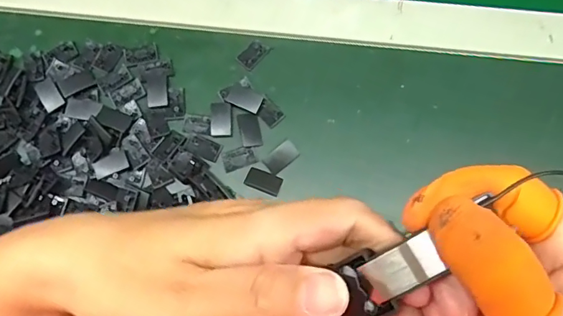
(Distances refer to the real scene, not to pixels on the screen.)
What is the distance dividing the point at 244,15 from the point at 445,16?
160mm

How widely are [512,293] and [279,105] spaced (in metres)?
0.240

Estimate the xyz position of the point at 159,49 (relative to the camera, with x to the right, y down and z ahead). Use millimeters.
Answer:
(-96, -86, 369)

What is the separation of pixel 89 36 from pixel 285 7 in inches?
6.23

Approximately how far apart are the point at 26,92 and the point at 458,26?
0.341 meters

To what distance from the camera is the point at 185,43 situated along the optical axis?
14.64 inches

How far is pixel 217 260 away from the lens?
0.164 meters

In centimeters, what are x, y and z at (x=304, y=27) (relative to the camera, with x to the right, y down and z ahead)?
(1.8, -10.3, 36.8)

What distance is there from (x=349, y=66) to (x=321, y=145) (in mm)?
67

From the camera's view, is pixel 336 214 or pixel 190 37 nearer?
pixel 336 214

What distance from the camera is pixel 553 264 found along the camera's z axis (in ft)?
0.526

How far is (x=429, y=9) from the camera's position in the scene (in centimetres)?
37.2

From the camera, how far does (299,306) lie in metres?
0.155

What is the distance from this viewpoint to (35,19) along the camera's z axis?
0.380 metres

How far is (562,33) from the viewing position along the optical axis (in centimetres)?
36.2

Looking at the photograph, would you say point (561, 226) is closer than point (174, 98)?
Yes

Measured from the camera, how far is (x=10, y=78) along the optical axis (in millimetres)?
363

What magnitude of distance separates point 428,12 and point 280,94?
137 mm

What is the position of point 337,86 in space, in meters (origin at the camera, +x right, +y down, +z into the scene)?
(0.043, -0.056, 0.360)

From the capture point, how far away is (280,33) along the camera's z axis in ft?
1.210

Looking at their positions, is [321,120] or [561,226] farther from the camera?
[321,120]
